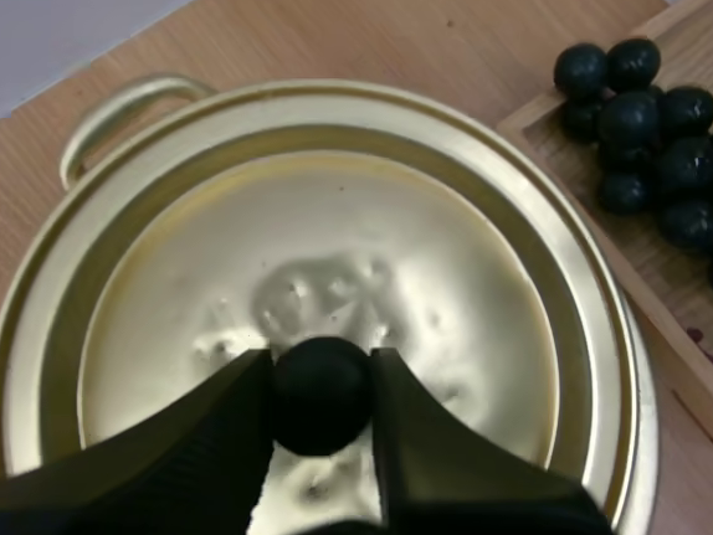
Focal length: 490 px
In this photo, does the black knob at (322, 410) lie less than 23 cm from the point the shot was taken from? Yes
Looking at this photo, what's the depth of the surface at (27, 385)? ~0.134 m
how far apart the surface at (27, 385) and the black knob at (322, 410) ~0.084 m
